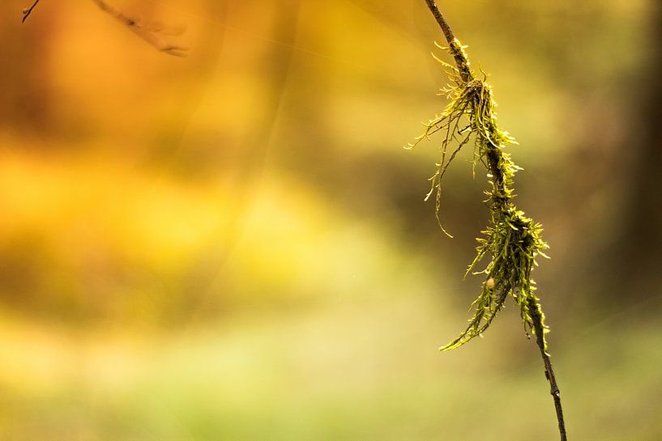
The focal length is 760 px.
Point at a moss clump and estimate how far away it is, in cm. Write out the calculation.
Pixel: (504, 214)
Edges: (453, 42), (545, 345)
Apparent size = sqrt((545 - 453)^2 + (345 - 42)^2) = 317 px
Physical size: about 10.5 cm
Distance = focal length * physical size / apparent size = 760 * 10.5 / 317 = 25.2 cm
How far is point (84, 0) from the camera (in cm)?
33.2
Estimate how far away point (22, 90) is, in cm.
33.5
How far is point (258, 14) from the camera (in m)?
0.338
